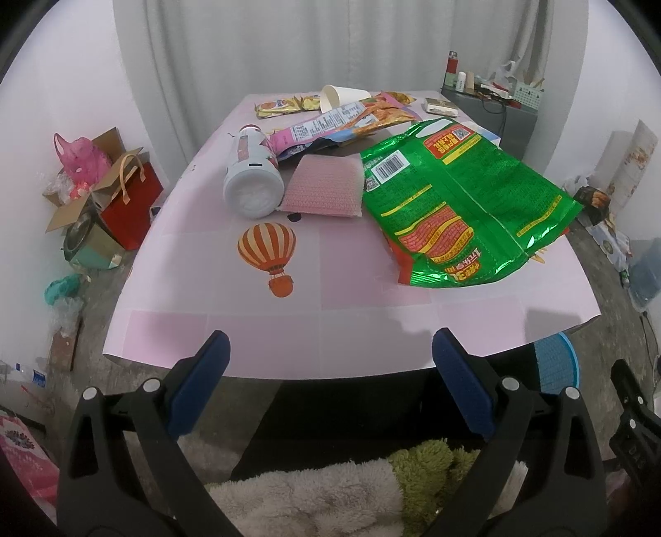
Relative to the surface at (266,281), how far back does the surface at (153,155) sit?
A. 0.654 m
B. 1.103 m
A.
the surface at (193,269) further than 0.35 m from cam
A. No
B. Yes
A.
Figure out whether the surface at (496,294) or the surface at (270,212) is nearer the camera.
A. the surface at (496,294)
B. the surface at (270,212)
A.
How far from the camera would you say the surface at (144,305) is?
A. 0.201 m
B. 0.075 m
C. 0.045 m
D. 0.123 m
A.
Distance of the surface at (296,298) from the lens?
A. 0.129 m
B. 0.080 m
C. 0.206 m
C.
